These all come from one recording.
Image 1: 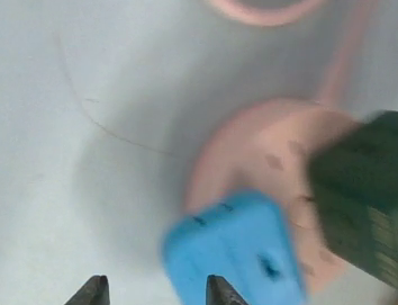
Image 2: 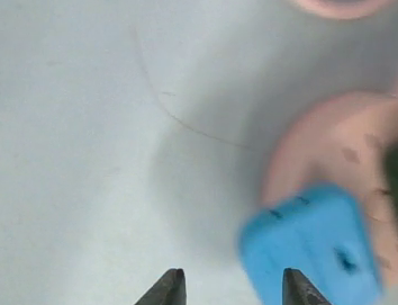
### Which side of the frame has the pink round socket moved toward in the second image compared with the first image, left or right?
Right.

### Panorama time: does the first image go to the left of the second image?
No.

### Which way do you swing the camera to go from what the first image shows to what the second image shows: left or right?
Left.

